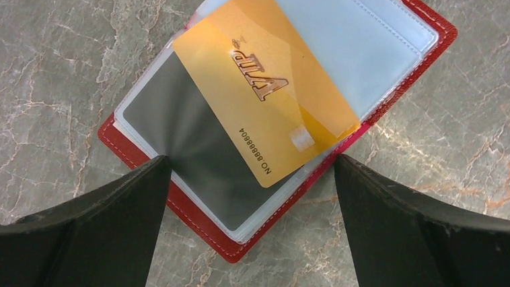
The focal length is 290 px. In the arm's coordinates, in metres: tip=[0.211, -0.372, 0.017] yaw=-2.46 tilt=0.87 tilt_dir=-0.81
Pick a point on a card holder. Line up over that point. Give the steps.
Card holder: pixel (375, 36)
Where the gripper would land: (251, 162)
Error right in the picture ≈ 0.057 m
Error up in the picture ≈ 0.059 m
Picture right, in the arm's axes = (cos(yaw), sin(yaw)) = (cos(-2.46), sin(-2.46)) = (-0.777, -0.630)
Picture up, in the arm's axes = (-sin(yaw), cos(yaw)) = (0.630, -0.777)
Move = error right · picture right + error up · picture up = 0.057 · (-0.777, -0.630) + 0.059 · (0.630, -0.777) = (-0.007, -0.082) m
Target = tip + move = (0.211, -0.372) + (-0.007, -0.082) = (0.204, -0.454) m
Length of the move = √((-0.007)² + (-0.082)²) = 0.082 m
Already lined up (within 0.02 m)? 0.082 ≥ 0.02, so no
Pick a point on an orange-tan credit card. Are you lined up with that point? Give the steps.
Orange-tan credit card: pixel (275, 100)
Where the gripper would land: (251, 162)
Error right in the picture ≈ 0.012 m
Error up in the picture ≈ 0.031 m
Picture right, in the arm's axes = (cos(yaw), sin(yaw)) = (cos(-2.46), sin(-2.46)) = (-0.777, -0.630)
Picture up, in the arm's axes = (-sin(yaw), cos(yaw)) = (0.630, -0.777)
Move = error right · picture right + error up · picture up = 0.012 · (-0.777, -0.630) + 0.031 · (0.630, -0.777) = (0.010, -0.032) m
Target = tip + move = (0.211, -0.372) + (0.010, -0.032) = (0.221, -0.404) m
Length of the move = √(0.010² + (-0.032)²) = 0.034 m
Lined up (within 0.02 m)? 0.034 ≥ 0.02, so no
